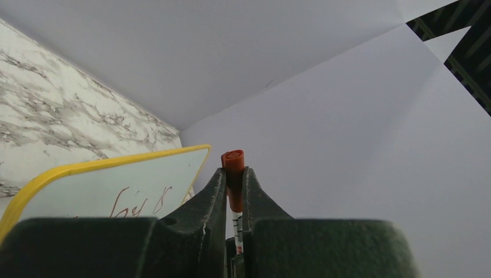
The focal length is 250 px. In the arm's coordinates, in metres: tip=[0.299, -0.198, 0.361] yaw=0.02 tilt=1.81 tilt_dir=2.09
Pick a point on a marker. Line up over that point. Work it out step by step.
Marker: pixel (232, 157)
Where the gripper would land: left of the picture
Offset right in the picture ≈ -0.011 m, ignoring height (the point only appears right of the landing spot because of the viewpoint)
Offset up in the picture ≈ -0.005 m
Picture right, in the arm's axes = (cos(yaw), sin(yaw)) = (cos(0.02), sin(0.02)) = (1.000, 0.020)
Picture up, in the arm's axes = (-sin(yaw), cos(yaw)) = (-0.020, 1.000)
Move = offset right * picture right + offset up * picture up = -0.011 * (1.000, 0.020) + (-0.005) * (-0.020, 1.000) = (-0.011, -0.005) m
New position = tip + move = (0.299, -0.198) + (-0.011, -0.005) = (0.288, -0.203) m
Distance to move = sqrt((-0.011)^2 + (-0.005)^2) = 0.012 m
Lined up to begin with (within 0.02 m)? 0.012 < 0.02, so yes
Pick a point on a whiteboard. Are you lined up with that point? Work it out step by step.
Whiteboard: pixel (135, 185)
Where the gripper would land: left of the picture
Offset right in the picture ≈ 0.005 m
Offset up in the picture ≈ 0.102 m
Picture right, in the arm's axes = (cos(yaw), sin(yaw)) = (cos(0.02), sin(0.02)) = (1.000, 0.020)
Picture up, in the arm's axes = (-sin(yaw), cos(yaw)) = (-0.020, 1.000)
Move = offset right * picture right + offset up * picture up = 0.005 * (1.000, 0.020) + 0.102 * (-0.020, 1.000) = (0.003, 0.102) m
New position = tip + move = (0.299, -0.198) + (0.003, 0.102) = (0.302, -0.096) m
Distance to move = sqrt(0.003^2 + 0.102^2) = 0.102 m
Lined up (within 0.02 m)? 0.102 >= 0.02, so no
